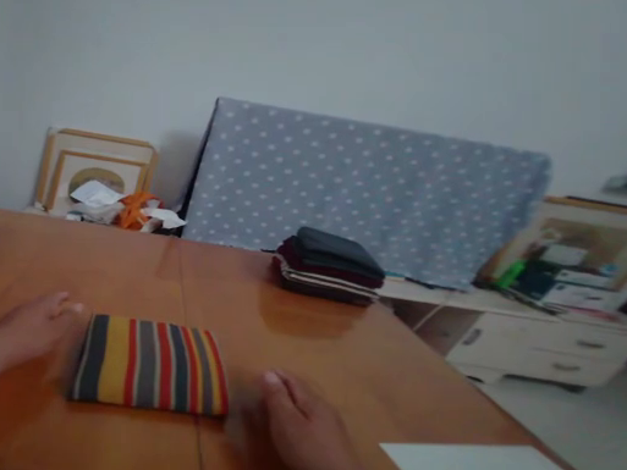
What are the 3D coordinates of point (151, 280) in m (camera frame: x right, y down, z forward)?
(-0.297, 0.123, 0.714)

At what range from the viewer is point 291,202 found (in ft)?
5.477

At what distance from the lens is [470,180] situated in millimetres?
1925

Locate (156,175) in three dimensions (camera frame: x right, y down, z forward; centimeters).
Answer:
(-62.0, -33.6, 154.8)

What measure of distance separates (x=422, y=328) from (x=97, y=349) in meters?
1.895

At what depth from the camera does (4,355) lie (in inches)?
10.67

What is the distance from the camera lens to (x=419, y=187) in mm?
1862

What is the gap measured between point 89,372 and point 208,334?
7.16 inches

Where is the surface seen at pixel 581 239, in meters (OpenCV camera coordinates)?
(1.193, 0.025, 2.713)

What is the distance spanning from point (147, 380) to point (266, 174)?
4.234ft

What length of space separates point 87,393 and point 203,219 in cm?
124.5

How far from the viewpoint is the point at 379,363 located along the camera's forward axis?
2.325 feet

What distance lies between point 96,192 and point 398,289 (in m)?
1.438

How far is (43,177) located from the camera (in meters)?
1.439

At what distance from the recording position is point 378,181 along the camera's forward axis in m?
1.783

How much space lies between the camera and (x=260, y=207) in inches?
65.23

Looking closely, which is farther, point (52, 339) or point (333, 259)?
point (333, 259)

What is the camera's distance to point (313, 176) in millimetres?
1646

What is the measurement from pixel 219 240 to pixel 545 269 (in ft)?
5.132
